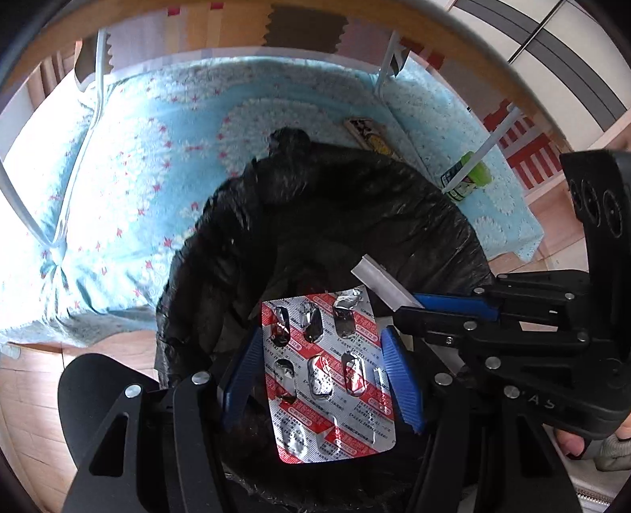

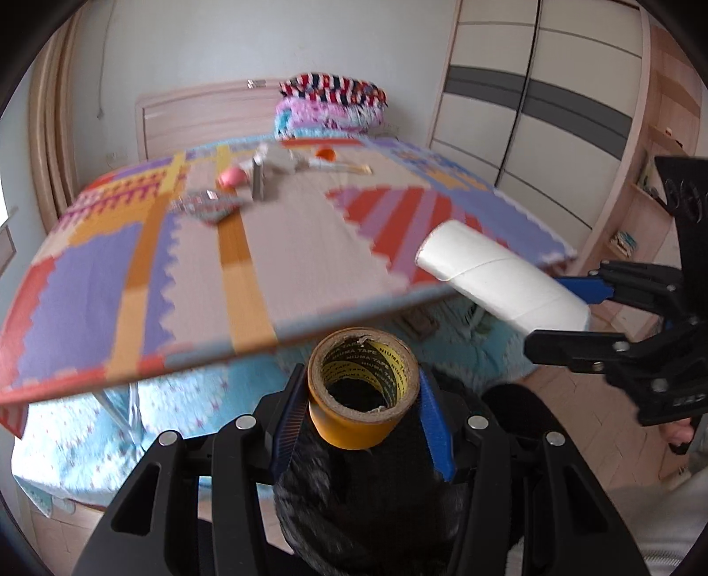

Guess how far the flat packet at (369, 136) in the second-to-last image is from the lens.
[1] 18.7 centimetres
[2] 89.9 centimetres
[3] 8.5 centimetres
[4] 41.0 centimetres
4

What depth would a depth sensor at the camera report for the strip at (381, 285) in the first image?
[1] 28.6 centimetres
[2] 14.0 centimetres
2

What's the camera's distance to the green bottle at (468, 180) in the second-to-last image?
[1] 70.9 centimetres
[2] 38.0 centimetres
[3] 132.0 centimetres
2

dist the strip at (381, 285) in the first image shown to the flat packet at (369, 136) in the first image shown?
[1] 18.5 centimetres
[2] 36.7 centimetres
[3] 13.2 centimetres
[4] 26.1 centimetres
2

